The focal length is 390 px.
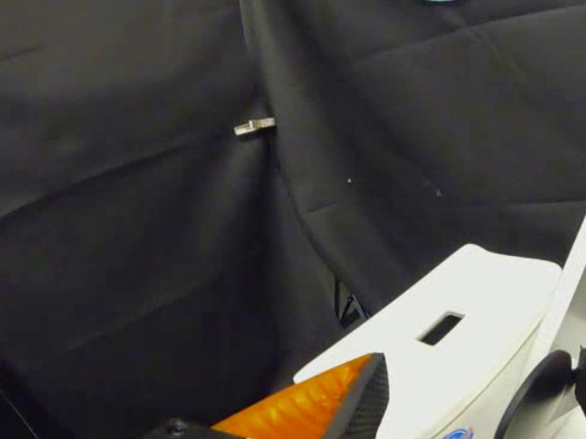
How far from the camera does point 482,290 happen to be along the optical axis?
1.577 ft

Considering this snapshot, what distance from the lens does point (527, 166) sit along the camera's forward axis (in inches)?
26.87

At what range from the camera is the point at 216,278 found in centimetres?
131.7

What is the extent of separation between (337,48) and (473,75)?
43.8cm

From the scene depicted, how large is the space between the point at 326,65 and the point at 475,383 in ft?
3.294

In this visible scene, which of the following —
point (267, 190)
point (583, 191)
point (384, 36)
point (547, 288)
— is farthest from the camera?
point (267, 190)

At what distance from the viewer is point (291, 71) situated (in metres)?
1.166

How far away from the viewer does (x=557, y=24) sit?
19.22 inches

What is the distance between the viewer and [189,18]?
1.101 m

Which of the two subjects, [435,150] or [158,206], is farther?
[158,206]

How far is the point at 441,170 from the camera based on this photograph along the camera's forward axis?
0.886 metres

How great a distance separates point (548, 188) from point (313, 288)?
41.23 inches

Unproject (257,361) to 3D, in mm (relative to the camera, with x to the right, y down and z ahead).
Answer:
(-185, 597, 1418)

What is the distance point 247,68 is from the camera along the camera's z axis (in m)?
1.243

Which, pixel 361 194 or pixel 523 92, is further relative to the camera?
pixel 361 194

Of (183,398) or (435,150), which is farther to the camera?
(183,398)

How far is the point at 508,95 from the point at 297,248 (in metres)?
1.007

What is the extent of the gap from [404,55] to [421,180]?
0.363 metres

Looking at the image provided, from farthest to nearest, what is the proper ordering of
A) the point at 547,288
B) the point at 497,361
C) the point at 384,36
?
1. the point at 384,36
2. the point at 547,288
3. the point at 497,361

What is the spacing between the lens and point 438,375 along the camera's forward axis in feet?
1.174

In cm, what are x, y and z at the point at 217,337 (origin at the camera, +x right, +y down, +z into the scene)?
(-30.1, 45.5, 132.3)

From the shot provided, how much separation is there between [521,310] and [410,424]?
222mm

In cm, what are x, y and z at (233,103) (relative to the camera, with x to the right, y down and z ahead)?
(-22.7, -41.8, 125.6)
